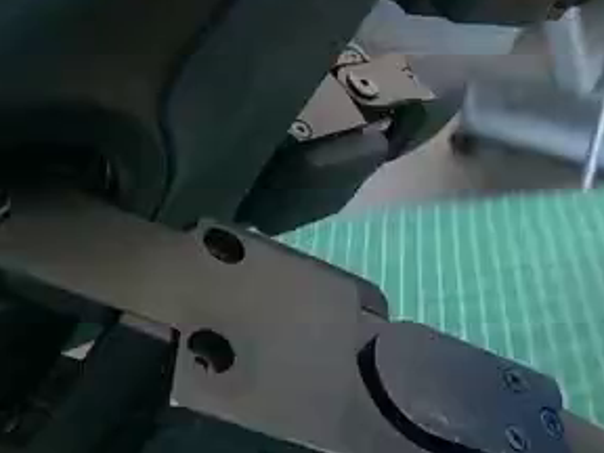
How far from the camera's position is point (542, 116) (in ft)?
4.75

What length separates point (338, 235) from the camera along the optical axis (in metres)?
0.45

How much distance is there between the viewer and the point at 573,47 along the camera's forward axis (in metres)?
1.31

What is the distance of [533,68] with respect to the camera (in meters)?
1.40

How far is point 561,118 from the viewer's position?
1.43 m

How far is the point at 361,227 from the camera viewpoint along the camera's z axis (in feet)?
1.48

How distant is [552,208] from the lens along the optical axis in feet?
1.42

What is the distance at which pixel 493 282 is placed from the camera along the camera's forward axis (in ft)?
1.28
